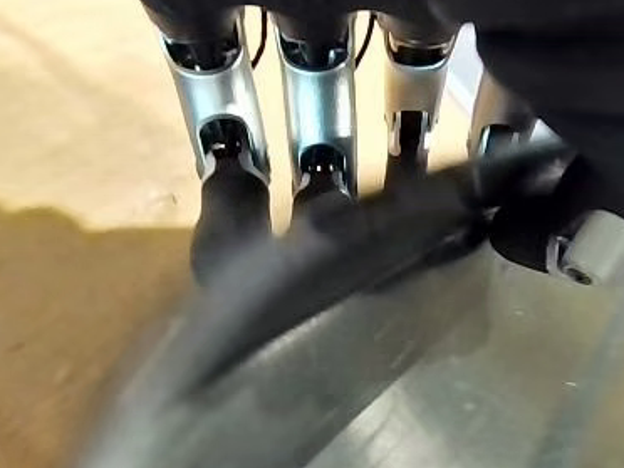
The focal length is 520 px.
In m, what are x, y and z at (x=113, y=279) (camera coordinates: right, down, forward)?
(-0.059, 0.014, 0.162)

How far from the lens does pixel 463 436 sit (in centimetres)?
14.4

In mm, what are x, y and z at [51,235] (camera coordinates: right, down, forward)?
(-77, 1, 165)

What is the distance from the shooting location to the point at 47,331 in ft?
0.489

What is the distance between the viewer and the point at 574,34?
0.055 metres

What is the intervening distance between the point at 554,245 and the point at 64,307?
130mm

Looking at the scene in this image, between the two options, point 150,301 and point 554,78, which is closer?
point 554,78

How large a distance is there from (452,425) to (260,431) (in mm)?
58

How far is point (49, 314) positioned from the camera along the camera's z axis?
15.2cm

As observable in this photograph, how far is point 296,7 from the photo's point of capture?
83 millimetres

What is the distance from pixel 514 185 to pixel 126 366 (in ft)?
0.370

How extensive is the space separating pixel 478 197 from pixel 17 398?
12.6 centimetres

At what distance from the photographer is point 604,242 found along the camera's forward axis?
0.296 ft

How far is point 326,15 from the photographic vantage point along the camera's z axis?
86 mm

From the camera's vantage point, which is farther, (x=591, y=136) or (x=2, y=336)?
(x=2, y=336)

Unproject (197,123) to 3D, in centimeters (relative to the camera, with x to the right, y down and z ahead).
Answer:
(-2.5, -2.4, 12.3)

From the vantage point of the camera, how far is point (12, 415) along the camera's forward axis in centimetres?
13.4

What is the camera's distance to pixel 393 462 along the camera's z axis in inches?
5.26

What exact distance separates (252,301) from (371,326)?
36 mm

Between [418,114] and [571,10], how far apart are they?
0.259 feet

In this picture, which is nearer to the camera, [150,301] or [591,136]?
[591,136]
